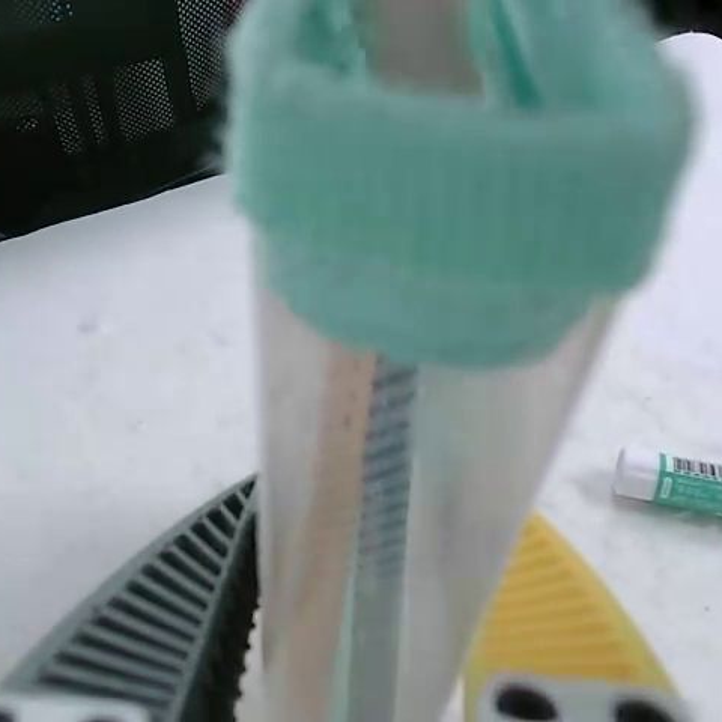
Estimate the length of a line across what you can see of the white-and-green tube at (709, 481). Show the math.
Physical size ≈ 2.0 cm
Edge pixels: (704, 513), (713, 462)
Size in the image = √((713 − 704)² + (513 − 462)²) = 52 px
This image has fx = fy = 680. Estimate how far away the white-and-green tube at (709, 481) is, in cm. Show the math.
Distance = focal length × physical size ÷ size in the image = 680 × 2.0 ÷ 52 = 26.2 cm
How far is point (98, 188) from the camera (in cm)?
64.8
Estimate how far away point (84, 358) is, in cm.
37.6
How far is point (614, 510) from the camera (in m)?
0.28
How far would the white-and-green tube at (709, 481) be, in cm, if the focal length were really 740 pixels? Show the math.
Distance = focal length × physical size ÷ size in the image = 740 × 2.0 ÷ 52 = 28.5 cm
